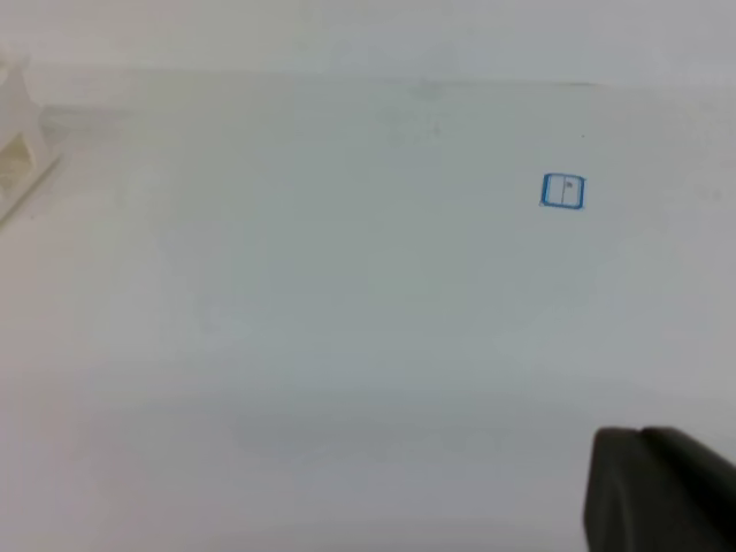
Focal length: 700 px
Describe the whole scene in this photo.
A mostly bare, pale surface fills the view, with a small blue rectangular outline toward the upper right. Part of a white object with an opening shows at the left edge. A dark, blurry shape sticks into the lower right corner.

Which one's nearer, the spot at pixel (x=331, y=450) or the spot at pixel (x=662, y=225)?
The spot at pixel (x=331, y=450)

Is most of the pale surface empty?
Yes, mostly empty.

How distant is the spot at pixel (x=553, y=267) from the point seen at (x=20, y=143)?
34.2 cm

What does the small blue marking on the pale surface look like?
It is a blue rectangular outline with a thin line dividing its inside.

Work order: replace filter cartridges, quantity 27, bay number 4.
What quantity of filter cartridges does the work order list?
27 cartridges

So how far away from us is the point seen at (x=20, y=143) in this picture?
45.0 cm

